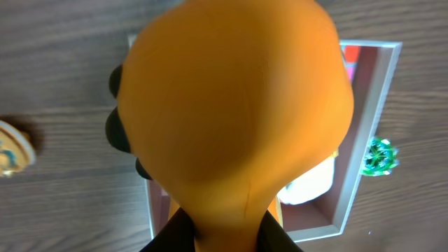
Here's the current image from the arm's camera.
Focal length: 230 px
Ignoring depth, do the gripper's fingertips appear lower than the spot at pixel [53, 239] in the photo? No.
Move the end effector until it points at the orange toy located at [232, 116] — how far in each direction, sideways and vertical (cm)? 0.3 centimetres to the right and 5.1 centimetres up.
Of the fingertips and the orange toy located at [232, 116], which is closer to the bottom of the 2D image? The fingertips.
